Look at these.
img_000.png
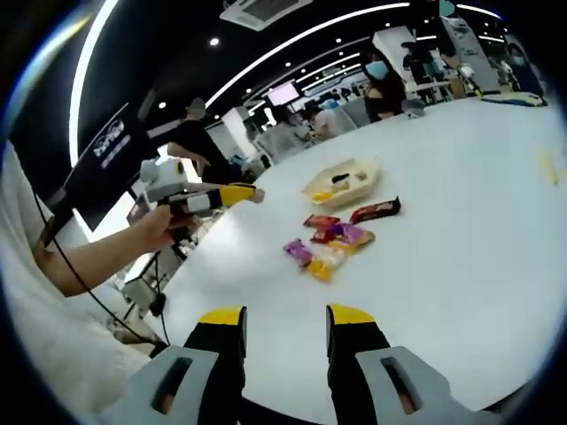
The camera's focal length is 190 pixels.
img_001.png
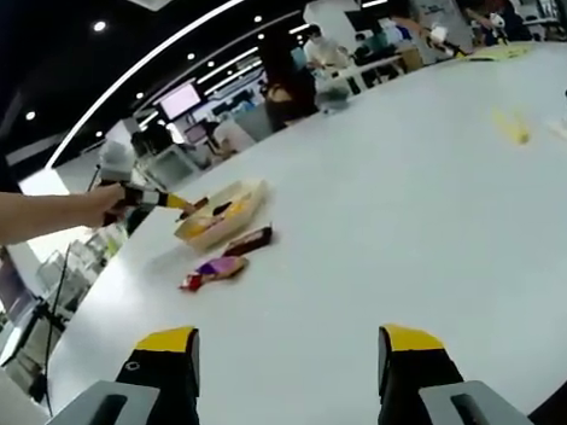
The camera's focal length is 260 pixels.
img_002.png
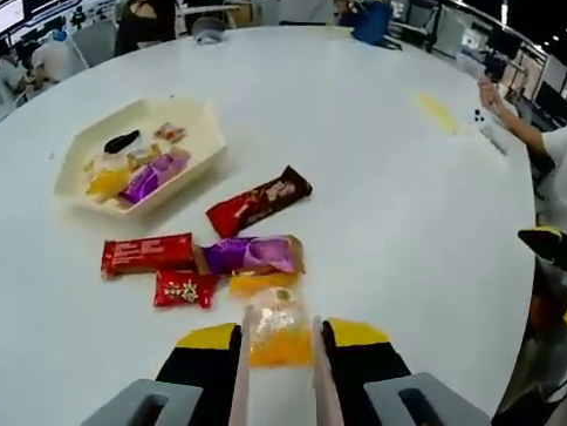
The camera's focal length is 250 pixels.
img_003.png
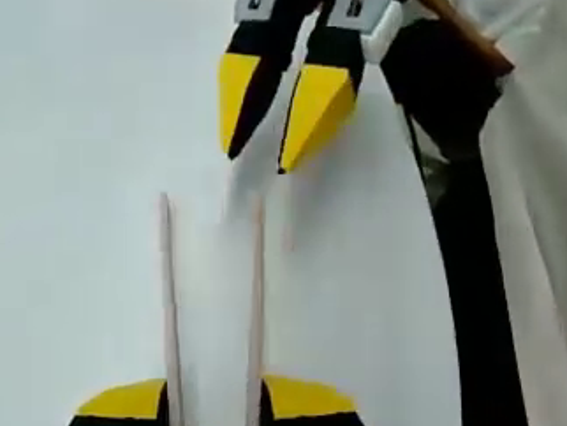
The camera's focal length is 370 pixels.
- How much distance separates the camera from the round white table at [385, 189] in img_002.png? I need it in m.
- The camera is 0.260 m from the round white table at [385, 189] in img_002.png.
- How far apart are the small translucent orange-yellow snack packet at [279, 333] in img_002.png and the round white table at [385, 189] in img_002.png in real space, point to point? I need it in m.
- That's roughly 0.193 m.
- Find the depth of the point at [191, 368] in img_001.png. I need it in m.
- It's about 0.079 m away.
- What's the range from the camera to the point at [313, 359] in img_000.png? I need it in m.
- Approximately 0.160 m.
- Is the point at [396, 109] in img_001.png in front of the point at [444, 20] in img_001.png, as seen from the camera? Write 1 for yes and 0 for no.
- 1
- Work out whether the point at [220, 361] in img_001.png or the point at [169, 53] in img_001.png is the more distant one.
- The point at [169, 53] in img_001.png lies farther out.
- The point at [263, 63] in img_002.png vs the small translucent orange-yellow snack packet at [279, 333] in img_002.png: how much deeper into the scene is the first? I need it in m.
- My estimate is 0.354 m.
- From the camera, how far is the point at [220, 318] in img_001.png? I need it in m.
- About 0.257 m.
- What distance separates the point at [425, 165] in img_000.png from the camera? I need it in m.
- Around 0.323 m.
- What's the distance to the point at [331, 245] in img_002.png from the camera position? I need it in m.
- Depth: 0.208 m.
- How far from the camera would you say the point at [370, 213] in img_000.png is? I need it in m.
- Maybe 0.295 m.
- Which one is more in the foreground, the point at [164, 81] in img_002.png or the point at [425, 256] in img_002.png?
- The point at [425, 256] in img_002.png is nearer the lens.
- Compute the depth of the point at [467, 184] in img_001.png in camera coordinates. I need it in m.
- That's 0.225 m.
